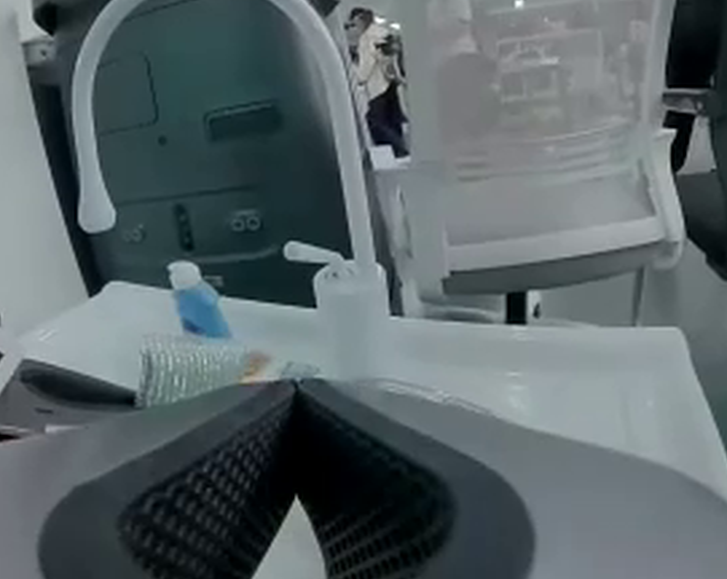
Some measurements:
Seen from the camera, the spot at pixel 159,432 lies at a depth of 84 mm.
The estimated distance from the spot at pixel 387,481 to the spot at pixel 159,432 is 49 mm.
The camera is separated from the spot at pixel 253,6 by 478 mm.
From the camera's viewpoint, the closer of the spot at pixel 521,363 and the spot at pixel 658,197 is the spot at pixel 521,363.
The estimated depth of the spot at pixel 438,296 from the camera is 660 mm.
